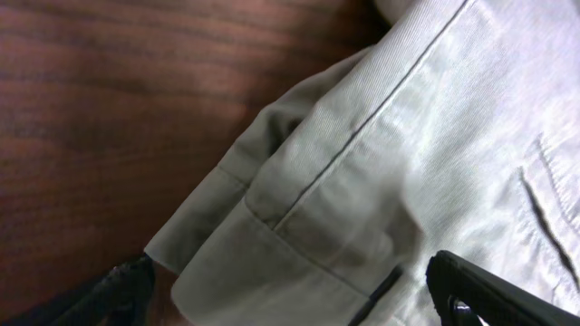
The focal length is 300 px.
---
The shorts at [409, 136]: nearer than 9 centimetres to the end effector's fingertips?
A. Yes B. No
A.
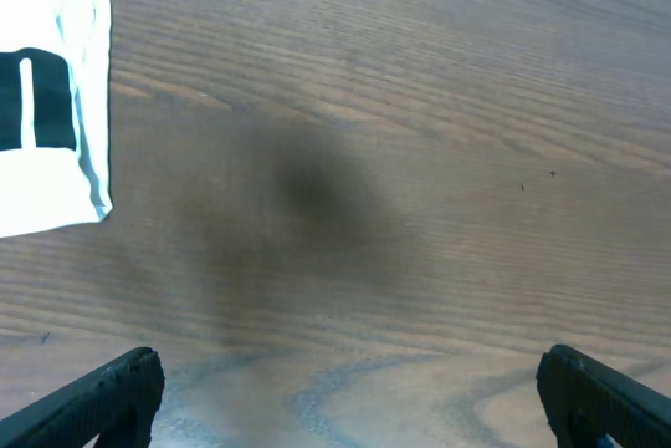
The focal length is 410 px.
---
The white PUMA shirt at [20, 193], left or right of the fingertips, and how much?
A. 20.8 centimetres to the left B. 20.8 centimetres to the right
A.
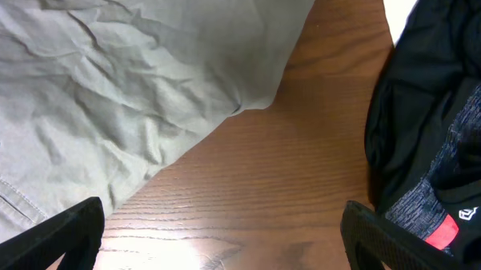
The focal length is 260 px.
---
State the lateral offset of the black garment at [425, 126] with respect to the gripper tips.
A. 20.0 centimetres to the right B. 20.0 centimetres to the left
A.
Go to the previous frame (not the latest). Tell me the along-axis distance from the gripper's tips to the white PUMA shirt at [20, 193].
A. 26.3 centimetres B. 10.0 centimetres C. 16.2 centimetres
C.
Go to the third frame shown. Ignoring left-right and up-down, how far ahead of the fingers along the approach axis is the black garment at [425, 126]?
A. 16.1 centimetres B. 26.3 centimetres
A.
